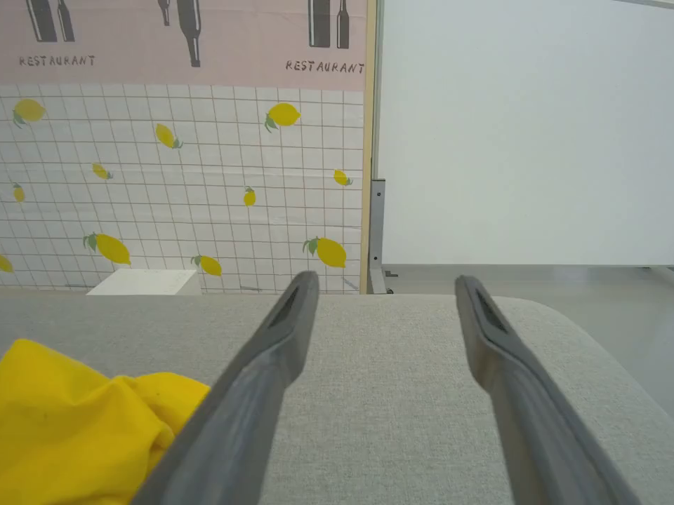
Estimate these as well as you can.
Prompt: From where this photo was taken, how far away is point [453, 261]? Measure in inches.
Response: Roughly 46.1 in

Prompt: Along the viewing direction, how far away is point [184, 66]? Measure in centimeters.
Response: Roughly 79.4 cm

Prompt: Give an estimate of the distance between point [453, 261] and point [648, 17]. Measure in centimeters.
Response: Roughly 88.7 cm

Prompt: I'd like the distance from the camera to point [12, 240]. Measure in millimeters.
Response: Roughly 1002 mm

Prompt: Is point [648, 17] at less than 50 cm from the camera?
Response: No

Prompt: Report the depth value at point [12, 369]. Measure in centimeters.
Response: Roughly 20.1 cm

